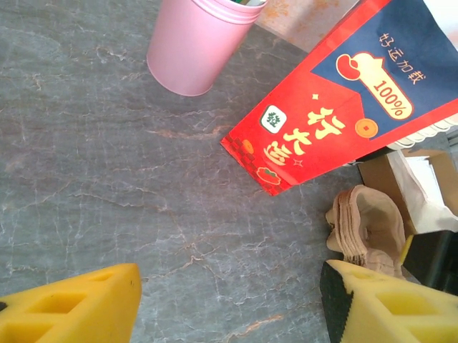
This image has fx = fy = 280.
<question>How much lateral travel brings the tool tip in line with the red bag near [377, 81]?
A. left 0.12 meters
B. right 0.12 meters</question>
<answer>B.</answer>
<question>I'd like the distance from the camera to the red bag near [377, 81].
A. 0.23 meters
B. 0.15 meters
C. 0.07 meters
D. 0.10 meters</question>
<answer>A.</answer>
